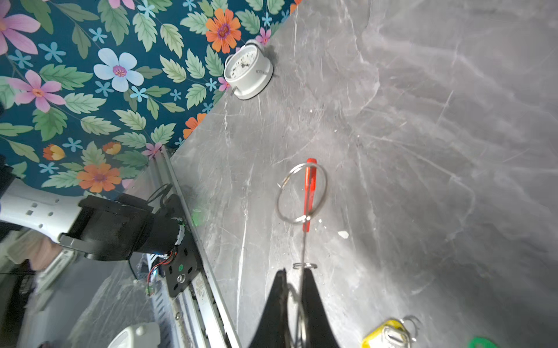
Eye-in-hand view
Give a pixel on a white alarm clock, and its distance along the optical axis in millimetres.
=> (x=249, y=70), 431 millimeters
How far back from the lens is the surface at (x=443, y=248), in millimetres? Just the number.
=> 199
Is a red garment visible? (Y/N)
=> N
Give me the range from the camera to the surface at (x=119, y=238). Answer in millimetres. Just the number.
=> 275
